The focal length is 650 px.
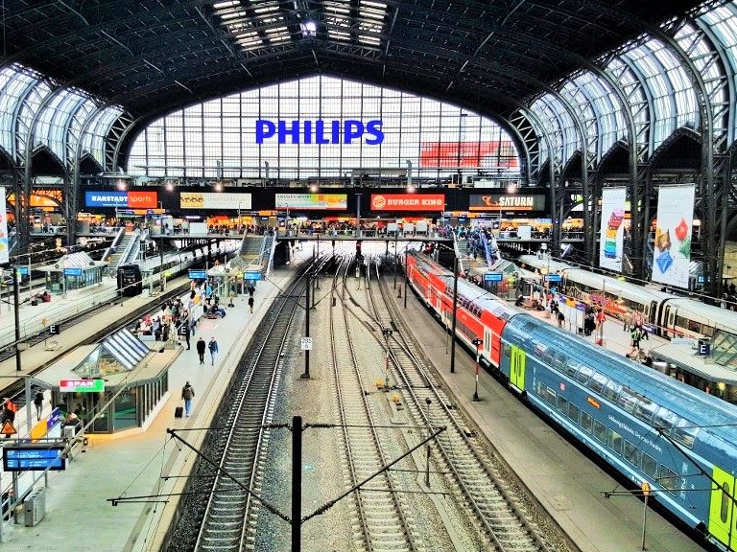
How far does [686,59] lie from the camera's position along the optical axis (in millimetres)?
40338

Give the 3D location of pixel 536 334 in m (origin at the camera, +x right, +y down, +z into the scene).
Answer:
(6.26, 2.21, 24.75)

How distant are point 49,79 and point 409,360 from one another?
49.0 m

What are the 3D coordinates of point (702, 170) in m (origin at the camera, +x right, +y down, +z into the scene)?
(19.89, -6.33, 40.18)

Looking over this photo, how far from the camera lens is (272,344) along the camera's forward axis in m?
37.8

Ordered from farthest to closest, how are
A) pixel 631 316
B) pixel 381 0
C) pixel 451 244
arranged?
pixel 451 244 → pixel 381 0 → pixel 631 316

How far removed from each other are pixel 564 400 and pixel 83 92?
218 feet

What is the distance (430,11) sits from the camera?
4979cm

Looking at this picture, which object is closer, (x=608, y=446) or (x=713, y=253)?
(x=608, y=446)

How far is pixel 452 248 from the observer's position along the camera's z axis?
2904 inches

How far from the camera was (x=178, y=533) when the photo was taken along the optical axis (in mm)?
14965

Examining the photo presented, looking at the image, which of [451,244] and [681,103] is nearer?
[681,103]

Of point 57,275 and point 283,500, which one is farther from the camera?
point 57,275

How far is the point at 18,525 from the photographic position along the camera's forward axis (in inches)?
552

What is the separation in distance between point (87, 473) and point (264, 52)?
2426 inches

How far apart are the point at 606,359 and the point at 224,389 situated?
13989 millimetres

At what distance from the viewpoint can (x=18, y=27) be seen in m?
46.7

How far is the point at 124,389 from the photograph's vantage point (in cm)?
1933

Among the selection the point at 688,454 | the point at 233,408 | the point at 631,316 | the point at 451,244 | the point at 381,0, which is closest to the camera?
the point at 688,454

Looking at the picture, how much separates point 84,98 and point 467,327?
2354 inches

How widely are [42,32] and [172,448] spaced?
4338 centimetres

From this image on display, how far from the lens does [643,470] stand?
16.8 metres

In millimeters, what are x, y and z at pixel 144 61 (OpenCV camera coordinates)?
(-21778, -20833, 61830)
